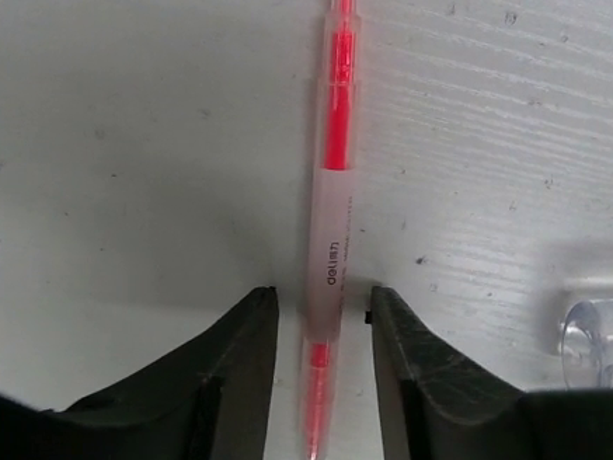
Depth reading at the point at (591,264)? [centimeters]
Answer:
It's about 14.0 cm away.
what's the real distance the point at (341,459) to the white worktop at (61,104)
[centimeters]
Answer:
approx 13.0 cm
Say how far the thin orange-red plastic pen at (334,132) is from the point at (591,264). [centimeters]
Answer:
Roughly 7.7 cm in a straight line.
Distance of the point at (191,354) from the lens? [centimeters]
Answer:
About 9.6 cm.
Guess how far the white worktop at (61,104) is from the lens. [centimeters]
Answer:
Its depth is about 13.6 cm.
